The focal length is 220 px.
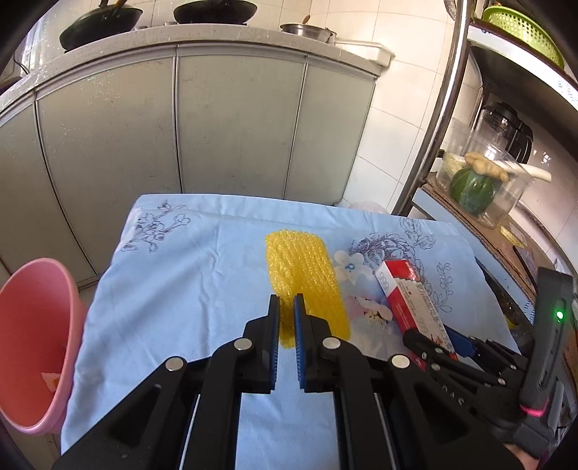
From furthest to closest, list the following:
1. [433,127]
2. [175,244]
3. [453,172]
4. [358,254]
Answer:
1. [453,172]
2. [433,127]
3. [358,254]
4. [175,244]

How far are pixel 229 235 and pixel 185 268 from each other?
61 mm

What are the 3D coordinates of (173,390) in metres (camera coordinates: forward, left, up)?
(0.052, 0.035, -0.045)

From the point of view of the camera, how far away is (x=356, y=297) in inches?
8.41

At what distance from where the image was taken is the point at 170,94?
1.320ft

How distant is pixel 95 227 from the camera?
0.487 metres

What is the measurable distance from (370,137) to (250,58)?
2.048ft

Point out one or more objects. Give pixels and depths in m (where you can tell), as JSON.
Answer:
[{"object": "pink bin", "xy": [32, 325]}, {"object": "green squash", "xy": [471, 190], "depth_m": 0.300}, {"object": "metal rack", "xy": [429, 144], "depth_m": 0.336}, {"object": "yellow foam net", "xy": [303, 274]}]

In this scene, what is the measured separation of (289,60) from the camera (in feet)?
1.629

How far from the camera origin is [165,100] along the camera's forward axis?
0.407 meters

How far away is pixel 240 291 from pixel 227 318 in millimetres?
29

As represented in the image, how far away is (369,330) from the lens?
7.41 inches

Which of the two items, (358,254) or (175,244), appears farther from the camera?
(358,254)

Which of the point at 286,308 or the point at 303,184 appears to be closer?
the point at 286,308

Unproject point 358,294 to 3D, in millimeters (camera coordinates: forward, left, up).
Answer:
(217, -73, -50)

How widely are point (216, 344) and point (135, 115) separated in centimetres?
55.7

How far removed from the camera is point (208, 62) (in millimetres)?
394

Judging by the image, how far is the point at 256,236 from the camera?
0.243m
